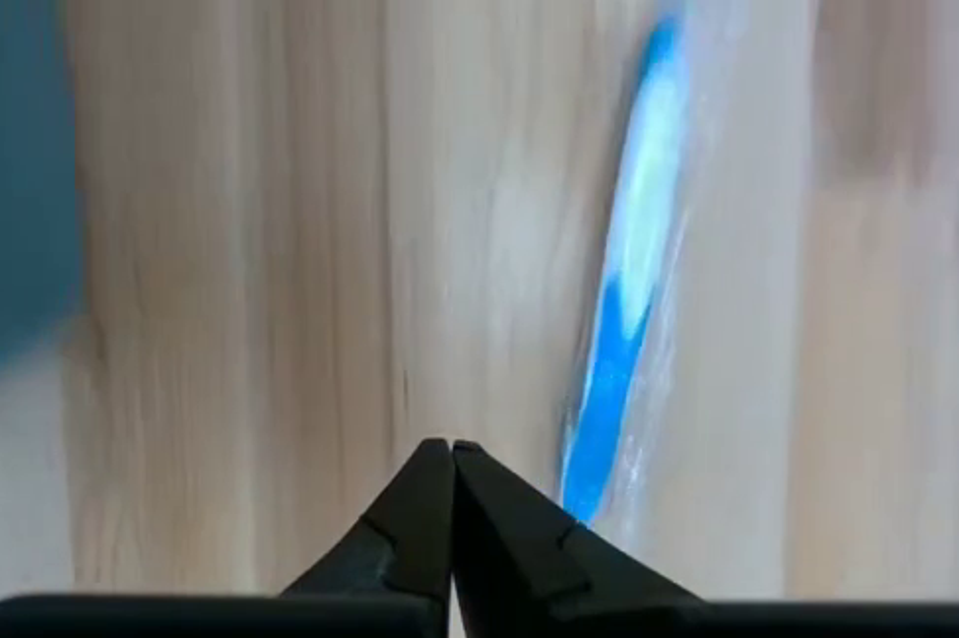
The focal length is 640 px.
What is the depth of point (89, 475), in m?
0.149
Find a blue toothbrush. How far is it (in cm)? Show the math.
Pixel: (640, 223)
Endpoints: (604, 264), (660, 275)
Apparent span = √((660 − 604)² + (275 − 264)²) = 57 px
Physical span ≈ 1.3 cm
Distance = focal length × physical span / apparent span = 640 × 1.3 / 57 = 14.6 cm
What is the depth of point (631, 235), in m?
0.147
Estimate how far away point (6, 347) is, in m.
0.144
